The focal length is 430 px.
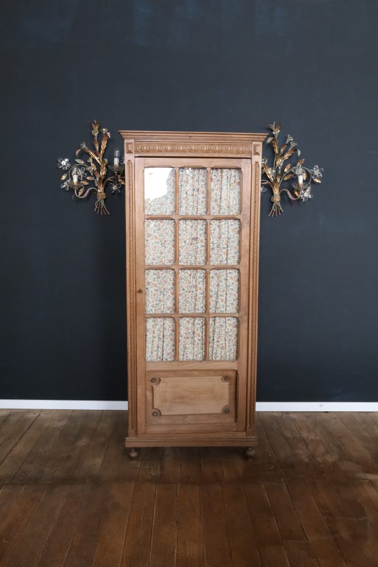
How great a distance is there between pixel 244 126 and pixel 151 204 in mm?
1110

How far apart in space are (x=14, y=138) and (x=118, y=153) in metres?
0.80

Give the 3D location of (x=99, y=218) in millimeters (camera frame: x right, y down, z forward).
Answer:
(-664, -485, 3213)

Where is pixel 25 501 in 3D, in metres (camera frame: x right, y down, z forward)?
(-0.86, 1.14, 2.25)

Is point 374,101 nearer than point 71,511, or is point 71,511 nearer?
point 71,511

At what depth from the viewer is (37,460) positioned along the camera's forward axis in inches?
104

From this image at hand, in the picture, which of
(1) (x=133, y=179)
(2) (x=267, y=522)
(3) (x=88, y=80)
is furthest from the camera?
(3) (x=88, y=80)

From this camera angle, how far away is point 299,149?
318 cm

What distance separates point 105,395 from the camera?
3371mm

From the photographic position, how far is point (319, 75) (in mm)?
3148

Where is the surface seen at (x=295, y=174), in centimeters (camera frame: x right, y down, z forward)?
(78, -79, 313)

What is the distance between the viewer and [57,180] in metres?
3.19

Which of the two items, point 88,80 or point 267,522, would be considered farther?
point 88,80

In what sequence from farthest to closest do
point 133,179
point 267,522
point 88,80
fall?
point 88,80 > point 133,179 > point 267,522

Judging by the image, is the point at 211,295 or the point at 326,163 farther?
the point at 326,163

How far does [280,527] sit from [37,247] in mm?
2447

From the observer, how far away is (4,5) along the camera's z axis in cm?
307

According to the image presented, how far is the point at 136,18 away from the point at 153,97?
1.81ft

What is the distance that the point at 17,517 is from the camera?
2123mm

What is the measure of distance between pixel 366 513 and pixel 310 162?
7.53 feet

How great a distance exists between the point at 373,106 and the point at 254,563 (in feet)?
9.97

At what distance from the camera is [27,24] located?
10.1 feet

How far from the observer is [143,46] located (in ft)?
10.2
